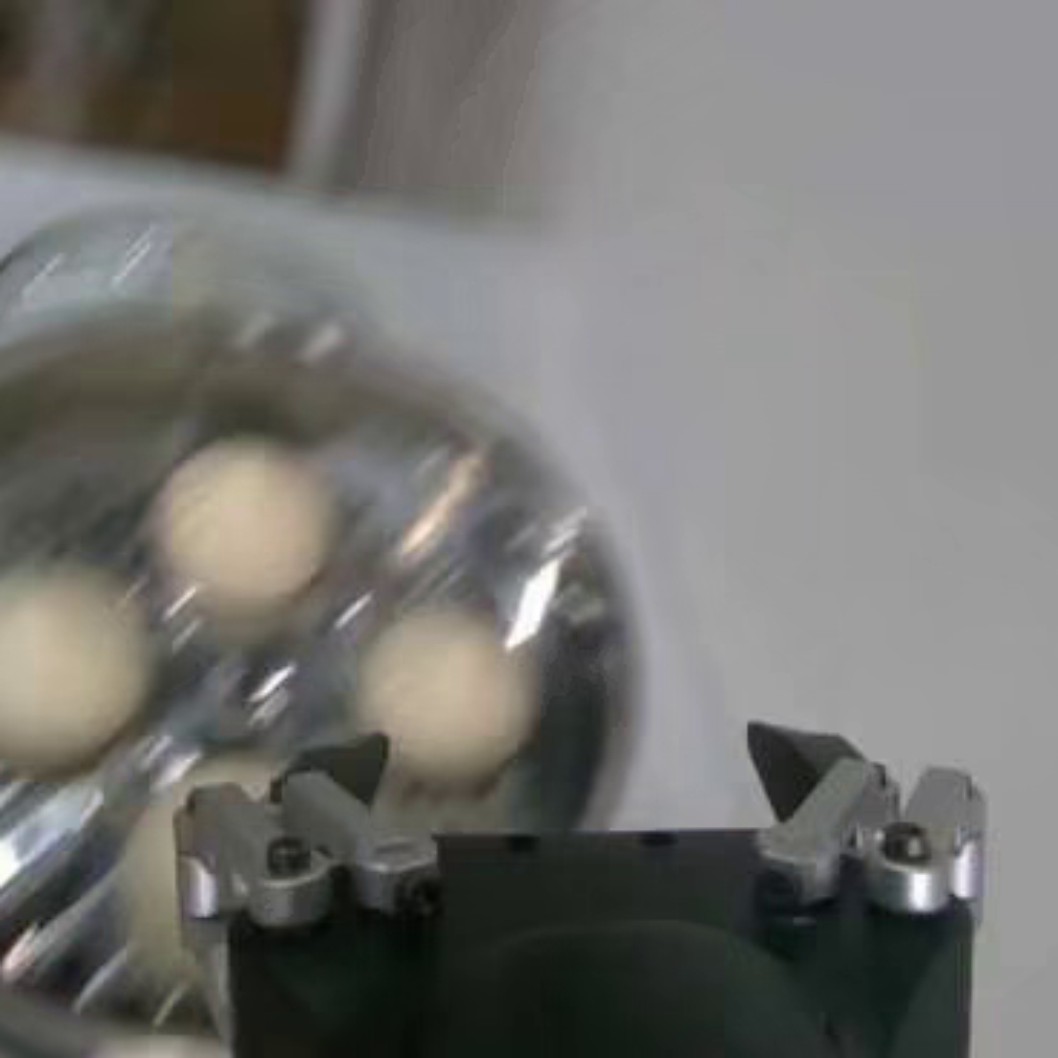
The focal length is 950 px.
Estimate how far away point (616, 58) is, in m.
0.795
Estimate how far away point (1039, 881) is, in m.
0.414
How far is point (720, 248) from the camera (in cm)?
65.5
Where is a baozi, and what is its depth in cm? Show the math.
Pixel: (245, 518)
Opposite edges: (190, 463), (304, 585)
Span in pixels = √((304 - 190)² + (585 - 463)²) = 167 px
True span ≈ 7.3 cm
Depth = focal length × true span / span in pixels = 950 × 7.3 / 167 = 41.5 cm
